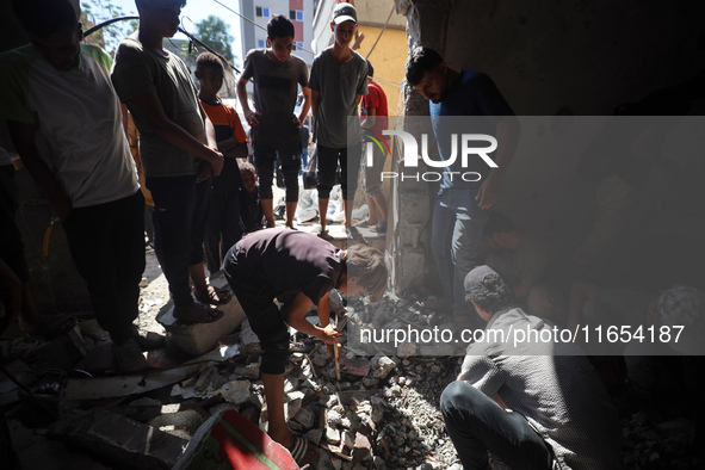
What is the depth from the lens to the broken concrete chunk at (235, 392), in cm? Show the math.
Edge pixels: (220, 392), (250, 392)
Actual size parallel to the image plane ≈ 20.6 cm
Apparent size = 250 - 220 = 30 px
Focal length ≈ 340 px
Depth = focal length * actual size / apparent size = 340 * 20.6 / 30 = 233.5 cm
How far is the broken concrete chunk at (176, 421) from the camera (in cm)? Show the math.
Edge pixels: (149, 423), (208, 415)
Actual size parallel to the image plane ≈ 34.8 cm
Apparent size = sqrt((208 - 149)^2 + (423 - 415)^2) = 60 px
Depth = focal length * actual size / apparent size = 340 * 34.8 / 60 = 197.2 cm
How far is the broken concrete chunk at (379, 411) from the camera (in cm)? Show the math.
Edge pixels: (378, 396), (378, 424)
Actual size parallel to the image plane ≈ 18.9 cm
Apparent size = 424 - 396 = 28 px
Depth = focal length * actual size / apparent size = 340 * 18.9 / 28 = 229.5 cm
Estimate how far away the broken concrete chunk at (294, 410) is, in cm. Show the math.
Edge pixels: (301, 399), (286, 420)
Actual size parallel to the image plane ≈ 16.8 cm
Apparent size = sqrt((301 - 286)^2 + (420 - 399)^2) = 26 px
Depth = focal length * actual size / apparent size = 340 * 16.8 / 26 = 219.7 cm
